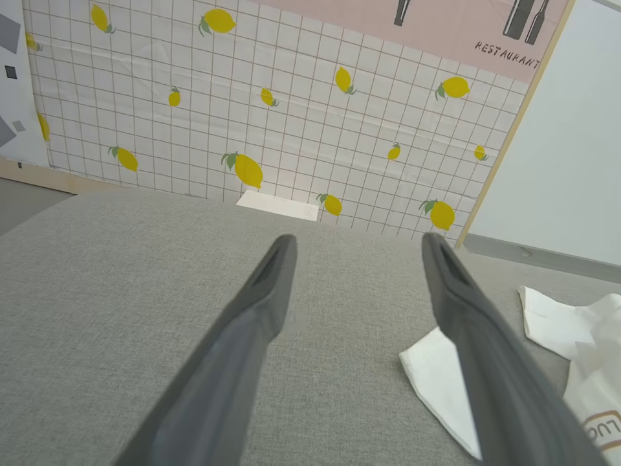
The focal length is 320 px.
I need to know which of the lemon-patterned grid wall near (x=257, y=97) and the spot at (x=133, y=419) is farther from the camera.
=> lemon-patterned grid wall near (x=257, y=97)
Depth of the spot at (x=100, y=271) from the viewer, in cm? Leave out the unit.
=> 29.4
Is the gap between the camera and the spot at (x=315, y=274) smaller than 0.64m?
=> yep
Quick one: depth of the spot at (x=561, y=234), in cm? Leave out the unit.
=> 115.4
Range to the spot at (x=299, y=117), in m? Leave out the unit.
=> 0.842
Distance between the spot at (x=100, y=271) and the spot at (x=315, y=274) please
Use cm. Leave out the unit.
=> 19.1
